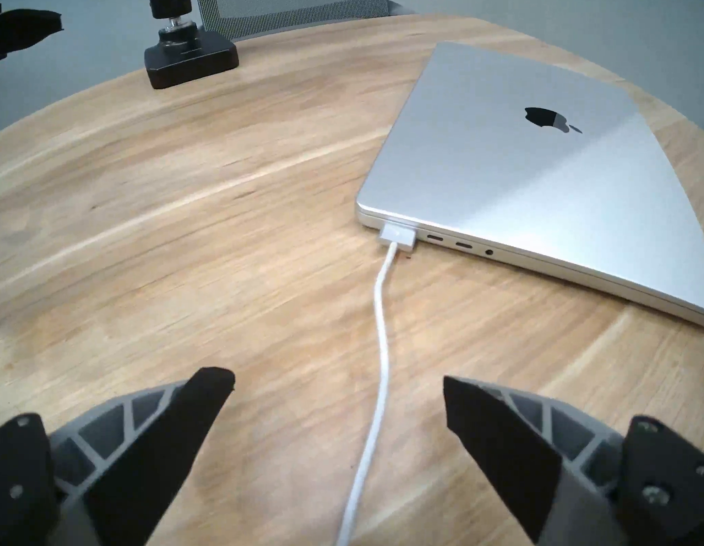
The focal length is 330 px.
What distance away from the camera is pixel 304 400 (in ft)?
0.42

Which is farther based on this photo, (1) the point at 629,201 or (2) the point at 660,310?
(1) the point at 629,201

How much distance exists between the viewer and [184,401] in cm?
8.0

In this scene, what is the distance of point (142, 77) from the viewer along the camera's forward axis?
342mm

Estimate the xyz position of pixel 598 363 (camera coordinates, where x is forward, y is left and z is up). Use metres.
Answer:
(0.139, -0.113, -0.040)

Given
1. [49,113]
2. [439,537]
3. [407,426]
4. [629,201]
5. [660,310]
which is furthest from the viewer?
[49,113]

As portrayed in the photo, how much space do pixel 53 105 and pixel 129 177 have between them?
0.26 meters

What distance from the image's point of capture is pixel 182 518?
0.10 metres

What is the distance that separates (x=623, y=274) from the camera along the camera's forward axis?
15.1 centimetres

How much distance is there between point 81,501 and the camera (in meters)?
0.04

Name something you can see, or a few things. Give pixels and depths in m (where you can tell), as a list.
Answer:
- light wood-grain desk (140,222): 0.187 m
- thin white charging cable (380,335)
- closed silver-grey MacBook (531,185): 0.191 m

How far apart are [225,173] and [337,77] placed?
7.03 inches

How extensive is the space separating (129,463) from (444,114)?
263 millimetres

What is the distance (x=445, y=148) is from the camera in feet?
0.69

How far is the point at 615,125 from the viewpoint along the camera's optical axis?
25.3 cm

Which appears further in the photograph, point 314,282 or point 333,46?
point 333,46

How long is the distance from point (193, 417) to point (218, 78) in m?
0.35

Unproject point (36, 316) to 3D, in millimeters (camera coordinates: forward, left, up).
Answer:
(144, 166, -21)
